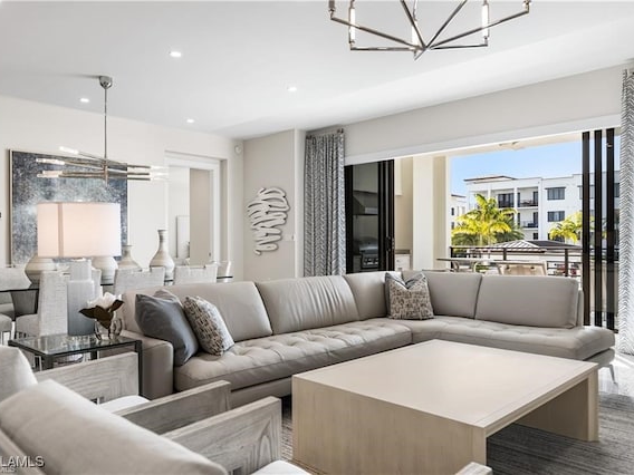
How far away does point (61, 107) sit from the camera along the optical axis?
19.2 feet

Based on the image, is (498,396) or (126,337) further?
(126,337)

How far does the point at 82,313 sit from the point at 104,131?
420cm

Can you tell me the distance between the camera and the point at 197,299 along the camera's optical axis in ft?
10.2

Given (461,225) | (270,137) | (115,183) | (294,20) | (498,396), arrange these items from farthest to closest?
(461,225) > (270,137) > (115,183) > (294,20) > (498,396)

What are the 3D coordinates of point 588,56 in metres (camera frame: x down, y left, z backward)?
(-1.63, -2.45, -4.43)

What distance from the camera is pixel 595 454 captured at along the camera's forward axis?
240 cm

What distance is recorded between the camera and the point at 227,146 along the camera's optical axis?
306 inches

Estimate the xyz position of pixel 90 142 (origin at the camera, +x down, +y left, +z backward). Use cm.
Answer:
(-117, 277, -613)

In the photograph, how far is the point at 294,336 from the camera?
3.55 m

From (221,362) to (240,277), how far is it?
205 inches

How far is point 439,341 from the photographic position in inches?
129

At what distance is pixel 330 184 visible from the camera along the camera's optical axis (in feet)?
23.0

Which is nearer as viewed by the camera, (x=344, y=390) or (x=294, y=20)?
(x=344, y=390)

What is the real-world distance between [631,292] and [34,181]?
623 centimetres

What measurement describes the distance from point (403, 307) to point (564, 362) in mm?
1695

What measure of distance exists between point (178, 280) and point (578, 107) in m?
4.23

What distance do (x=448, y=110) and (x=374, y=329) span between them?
3.31 meters

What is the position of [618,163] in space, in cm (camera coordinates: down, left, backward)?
(-75, -304, -496)

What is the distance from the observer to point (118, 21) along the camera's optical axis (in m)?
3.53

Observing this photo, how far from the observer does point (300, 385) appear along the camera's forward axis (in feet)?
7.78

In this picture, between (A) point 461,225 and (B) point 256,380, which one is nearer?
(B) point 256,380

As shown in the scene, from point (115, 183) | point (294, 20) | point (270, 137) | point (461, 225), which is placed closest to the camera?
point (294, 20)
